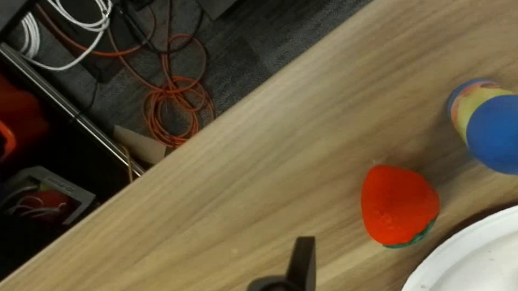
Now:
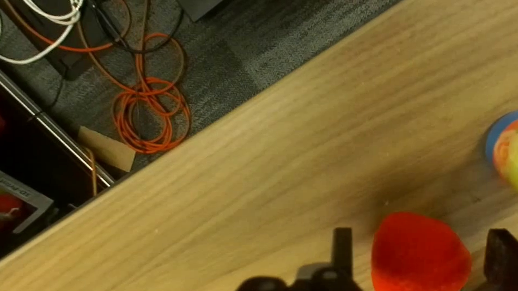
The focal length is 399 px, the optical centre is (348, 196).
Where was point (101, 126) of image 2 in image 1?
[134, 124]
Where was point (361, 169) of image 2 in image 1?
[351, 134]
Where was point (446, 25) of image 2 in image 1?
[408, 17]
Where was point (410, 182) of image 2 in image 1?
[391, 143]
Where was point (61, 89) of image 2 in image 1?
[96, 92]
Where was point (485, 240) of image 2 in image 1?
[455, 187]
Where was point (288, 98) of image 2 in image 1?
[291, 81]
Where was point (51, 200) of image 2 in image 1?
[93, 195]
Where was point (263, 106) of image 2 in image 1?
[273, 88]
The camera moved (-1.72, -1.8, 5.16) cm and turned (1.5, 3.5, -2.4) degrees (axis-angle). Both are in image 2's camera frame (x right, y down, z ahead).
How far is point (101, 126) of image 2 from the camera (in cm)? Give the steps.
In image 1: (134, 124)
Lens distortion: small
Corrected for the turn = (134, 124) rotated by (-1.5, -3.5, 2.4) degrees = (106, 123)
Disparity in x = 106 − 101 = 5 px, too small to triangulate
Depth by eye ≈ 127.4 cm
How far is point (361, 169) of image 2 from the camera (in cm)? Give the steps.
In image 1: (351, 134)
Lens distortion: small
Corrected for the turn = (351, 134) rotated by (-1.5, -3.5, 2.4) degrees = (329, 144)
Disparity in x = 329 − 361 = -32 px
Pixels from centre = 329 − 348 = -19 px
Depth = (focal length × move right − pixels from centre × move ahead) ÷ disparity = (399 × (-1.72) − (-19) × 5.16) ÷ (-32) = (-686.28 − (-98.04)) ÷ (-32) = -588.24 ÷ (-32) = 18.4 cm
